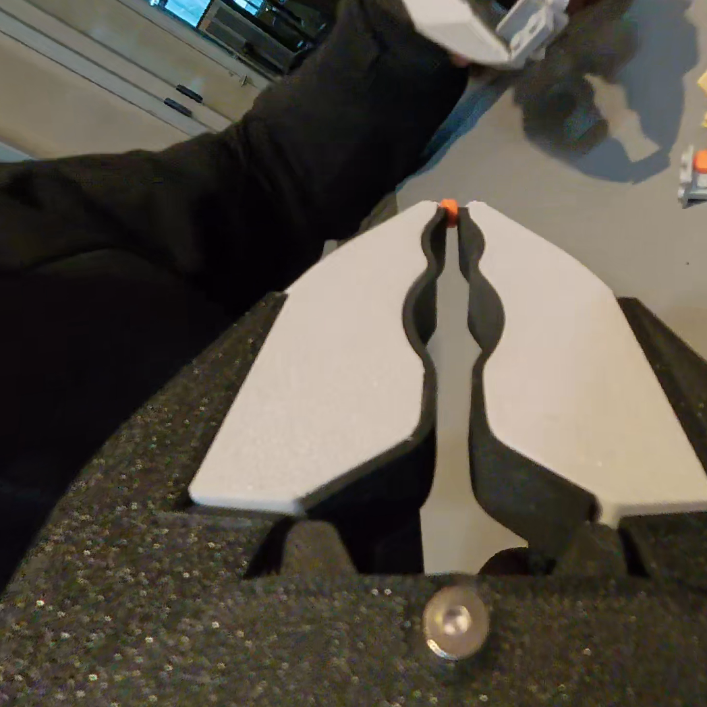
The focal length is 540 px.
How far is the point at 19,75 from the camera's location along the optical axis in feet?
8.98

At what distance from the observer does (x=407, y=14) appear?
188mm

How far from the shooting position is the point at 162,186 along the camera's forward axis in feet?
1.25

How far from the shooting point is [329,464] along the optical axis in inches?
2.88

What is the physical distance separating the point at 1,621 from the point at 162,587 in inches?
0.58

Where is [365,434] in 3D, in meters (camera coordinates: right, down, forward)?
(0.002, 0.010, 0.076)

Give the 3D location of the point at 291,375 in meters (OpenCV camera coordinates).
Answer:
(-0.008, 0.002, 0.085)

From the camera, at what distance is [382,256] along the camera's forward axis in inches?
4.10

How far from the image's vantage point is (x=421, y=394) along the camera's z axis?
0.08 m

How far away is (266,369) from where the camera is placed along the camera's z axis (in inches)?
3.40

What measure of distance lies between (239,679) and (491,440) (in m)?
0.04

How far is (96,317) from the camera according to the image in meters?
0.32

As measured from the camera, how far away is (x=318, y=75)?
0.34 meters

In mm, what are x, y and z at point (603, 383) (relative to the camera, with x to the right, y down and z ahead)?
(36, 4, 76)
